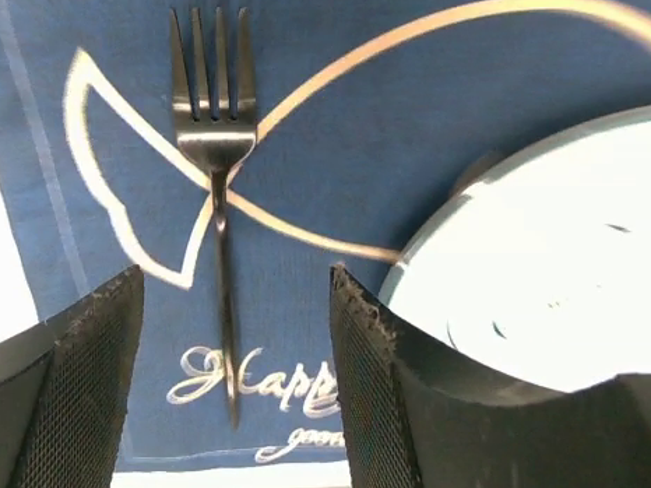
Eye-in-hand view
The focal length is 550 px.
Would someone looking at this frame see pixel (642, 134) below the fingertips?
No.
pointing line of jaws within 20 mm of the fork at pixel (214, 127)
Yes
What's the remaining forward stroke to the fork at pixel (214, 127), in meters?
The fork at pixel (214, 127): 0.052 m.
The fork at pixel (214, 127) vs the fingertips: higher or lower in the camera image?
In the camera image, the fork at pixel (214, 127) appears higher than the fingertips.
